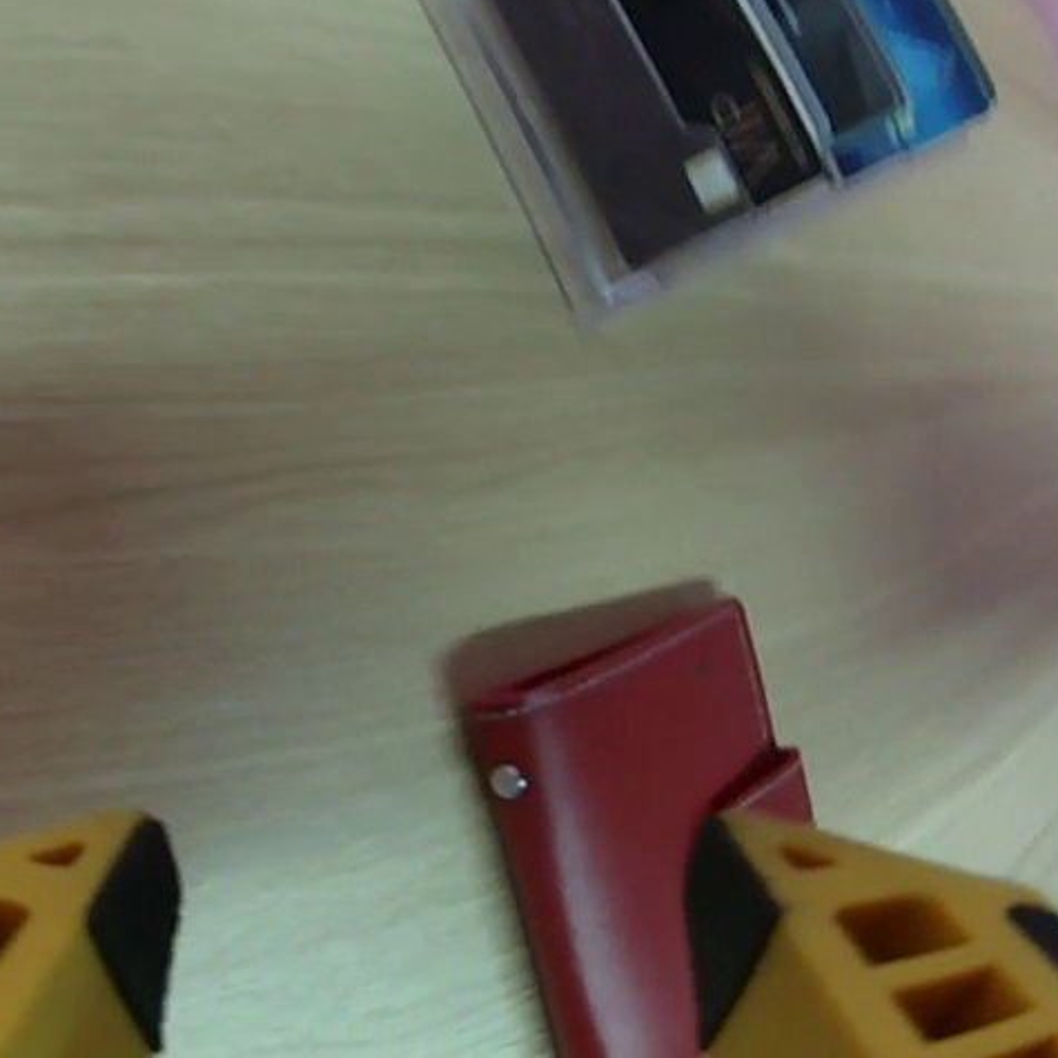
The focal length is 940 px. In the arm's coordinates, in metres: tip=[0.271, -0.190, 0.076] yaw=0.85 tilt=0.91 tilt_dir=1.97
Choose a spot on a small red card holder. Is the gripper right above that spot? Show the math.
Small red card holder: at (604, 753)
Going straight down, the gripper lands at: (224, 789)
Gap right in the image ≈ 0.070 m
Gap up in the image ≈ 0.005 m
Image right, in the arm's axes = (cos(yaw), sin(yaw)) = (cos(0.85), sin(0.85)) = (0.660, 0.751)
Image up, in the arm's axes = (-sin(yaw), cos(yaw)) = (-0.751, 0.660)
Move = gap right × image right + gap up × image up = 0.070 × (0.660, 0.751) + 0.005 × (-0.751, 0.660) = (0.042, 0.056) m
New position = tip + move = (0.271, -0.190) + (0.042, 0.056) = (0.313, -0.134) m
Distance to move = √(0.042² + 0.056²) = 0.070 m
Lined up (within 0.02 m)? 0.070 ≥ 0.02, so no
